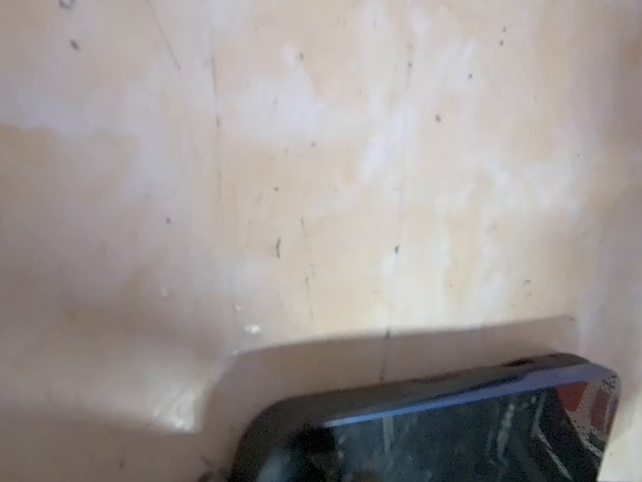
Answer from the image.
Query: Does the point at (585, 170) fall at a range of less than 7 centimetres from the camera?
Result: No.
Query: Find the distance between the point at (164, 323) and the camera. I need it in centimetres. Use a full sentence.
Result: The camera sees the point at (164, 323) at a depth of 8.7 centimetres.
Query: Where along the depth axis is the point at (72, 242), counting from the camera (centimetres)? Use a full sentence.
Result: Along the camera's viewing axis, the point at (72, 242) is 7.5 centimetres out.
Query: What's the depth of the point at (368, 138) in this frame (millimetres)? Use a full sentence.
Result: The camera is separated from the point at (368, 138) by 111 millimetres.
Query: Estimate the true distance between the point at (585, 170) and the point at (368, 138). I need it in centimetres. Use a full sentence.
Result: The vector from the point at (585, 170) to the point at (368, 138) has a length of 10.7 centimetres.
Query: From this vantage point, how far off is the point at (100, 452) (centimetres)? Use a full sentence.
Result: Relative to the camera, the point at (100, 452) sits at a depth of 8.2 centimetres.
